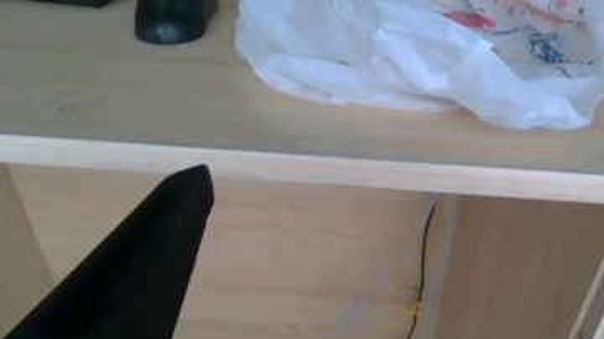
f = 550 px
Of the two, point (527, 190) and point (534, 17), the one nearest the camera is point (527, 190).
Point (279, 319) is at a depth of 1002 millimeters.
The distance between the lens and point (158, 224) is 105 millimeters.
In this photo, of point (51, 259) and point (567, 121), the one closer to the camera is point (567, 121).
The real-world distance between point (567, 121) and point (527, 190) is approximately 42 millimeters.
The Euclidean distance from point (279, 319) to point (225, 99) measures 738 millimeters.
